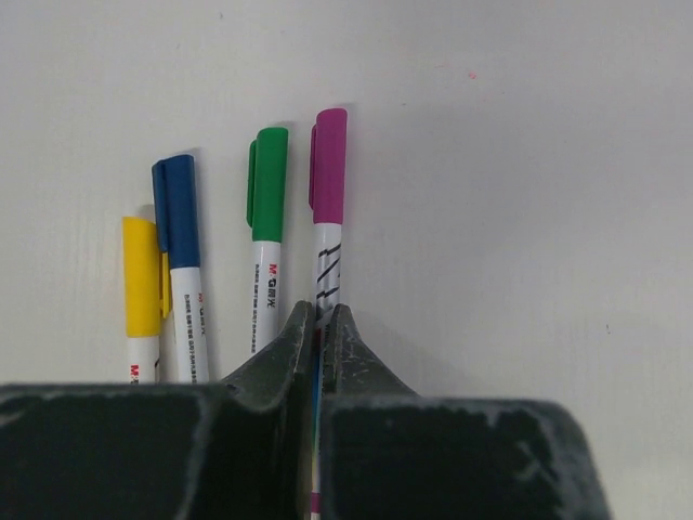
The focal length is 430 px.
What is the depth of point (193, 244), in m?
0.151
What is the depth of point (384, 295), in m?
0.160
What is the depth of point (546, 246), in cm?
16.5
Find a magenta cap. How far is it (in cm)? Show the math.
Position in the image: (328, 140)
Edges: (325, 223), (330, 109)
Span in the image = sqrt((330 - 325)^2 + (223 - 109)^2) = 114 px
Actual span ≈ 4.1 cm
Depth = focal length * actual span / span in the image = 430 * 4.1 / 114 = 15.5 cm
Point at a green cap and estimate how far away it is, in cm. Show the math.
Position in the image: (267, 148)
Edges: (263, 239), (270, 128)
Span in the image = sqrt((270 - 263)^2 + (239 - 128)^2) = 111 px
Actual span ≈ 4.1 cm
Depth = focal length * actual span / span in the image = 430 * 4.1 / 111 = 15.9 cm
